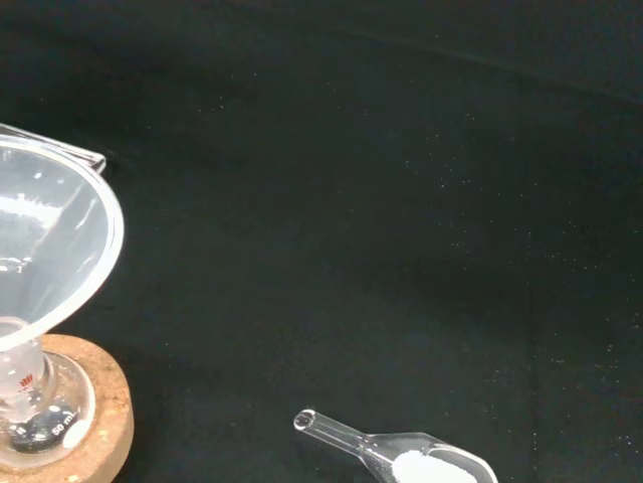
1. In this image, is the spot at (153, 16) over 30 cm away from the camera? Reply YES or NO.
YES
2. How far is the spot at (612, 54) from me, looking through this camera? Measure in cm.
Looks like 55.3 cm.
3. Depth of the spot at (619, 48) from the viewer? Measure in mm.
It's roughly 552 mm from the lens.
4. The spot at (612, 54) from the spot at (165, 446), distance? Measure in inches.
Around 19.5 in.
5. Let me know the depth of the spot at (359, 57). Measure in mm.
The spot at (359, 57) sits about 529 mm away.
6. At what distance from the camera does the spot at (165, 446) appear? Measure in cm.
It's 30.2 cm away.
